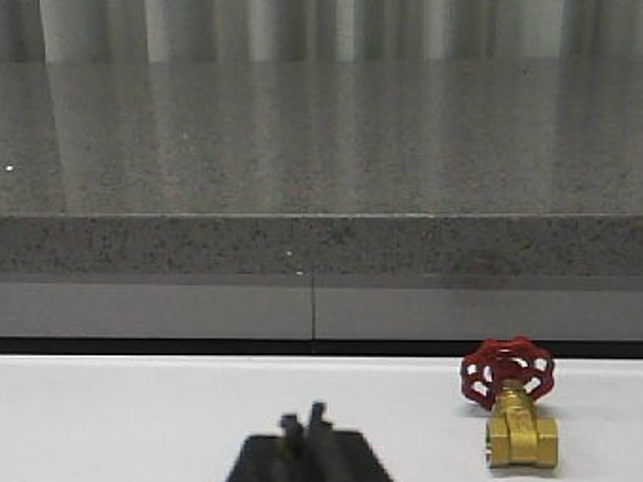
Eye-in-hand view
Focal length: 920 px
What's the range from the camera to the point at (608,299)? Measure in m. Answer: About 0.587 m from the camera.
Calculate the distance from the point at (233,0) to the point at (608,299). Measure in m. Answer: I get 0.706 m.
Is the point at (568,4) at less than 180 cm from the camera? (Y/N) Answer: Y
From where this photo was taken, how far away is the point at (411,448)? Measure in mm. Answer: About 496 mm.
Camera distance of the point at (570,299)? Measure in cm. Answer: The depth is 58.9 cm.
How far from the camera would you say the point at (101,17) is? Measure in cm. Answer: Estimated at 116.2 cm.
